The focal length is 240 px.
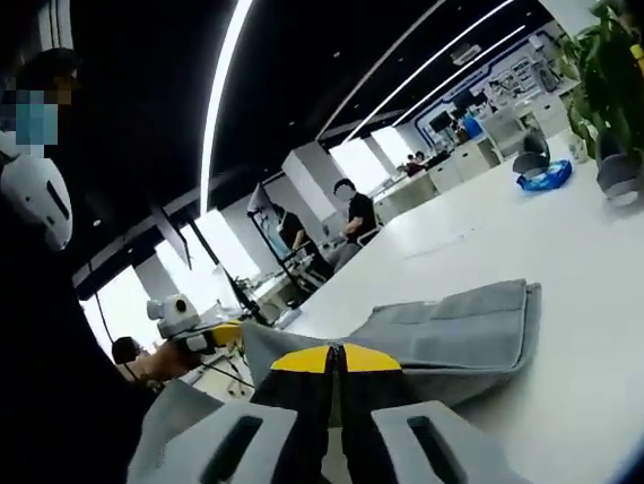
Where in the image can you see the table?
(599, 269)

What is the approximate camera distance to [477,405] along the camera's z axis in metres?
0.163

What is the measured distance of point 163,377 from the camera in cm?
30.3

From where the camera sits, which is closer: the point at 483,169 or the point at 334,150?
the point at 483,169

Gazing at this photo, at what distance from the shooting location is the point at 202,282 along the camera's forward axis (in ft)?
13.406

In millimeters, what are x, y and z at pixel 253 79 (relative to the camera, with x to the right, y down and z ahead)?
(-842, -1946, 2304)

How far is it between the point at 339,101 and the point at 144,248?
4788 millimetres

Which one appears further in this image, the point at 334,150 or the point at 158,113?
the point at 334,150

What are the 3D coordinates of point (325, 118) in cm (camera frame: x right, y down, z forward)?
(6.4, -242.7, 423.8)

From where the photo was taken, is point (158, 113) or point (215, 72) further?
point (158, 113)

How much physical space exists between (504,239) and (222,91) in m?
2.377

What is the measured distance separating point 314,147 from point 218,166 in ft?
6.830

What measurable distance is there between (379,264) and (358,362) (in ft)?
2.529

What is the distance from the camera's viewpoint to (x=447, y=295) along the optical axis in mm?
388

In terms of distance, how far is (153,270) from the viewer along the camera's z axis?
3772mm

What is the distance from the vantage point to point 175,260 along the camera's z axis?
3.997 meters

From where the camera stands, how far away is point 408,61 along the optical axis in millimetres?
3506

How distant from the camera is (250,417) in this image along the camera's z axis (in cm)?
5.2
